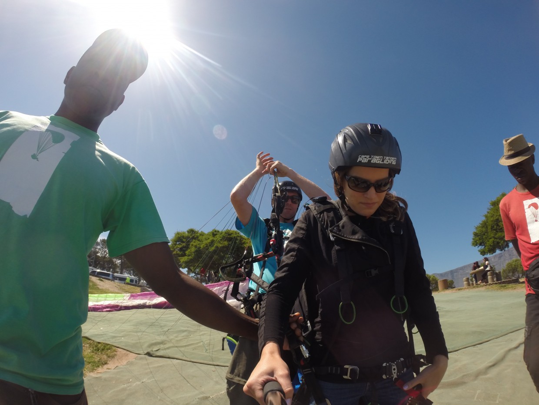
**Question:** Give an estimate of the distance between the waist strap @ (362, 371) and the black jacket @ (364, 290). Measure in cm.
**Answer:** Just about 22.6 centimetres.

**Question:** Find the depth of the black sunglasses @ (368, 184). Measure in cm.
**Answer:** About 120.5 centimetres.

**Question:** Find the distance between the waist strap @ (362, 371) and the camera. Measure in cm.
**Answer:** I'd estimate 107.8 centimetres.

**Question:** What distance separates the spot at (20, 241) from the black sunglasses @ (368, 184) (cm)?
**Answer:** Just about 95.5 centimetres.

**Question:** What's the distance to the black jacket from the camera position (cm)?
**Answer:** I'd say 112.0 centimetres.

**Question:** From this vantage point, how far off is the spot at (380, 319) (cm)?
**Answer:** Depth: 111.4 centimetres.

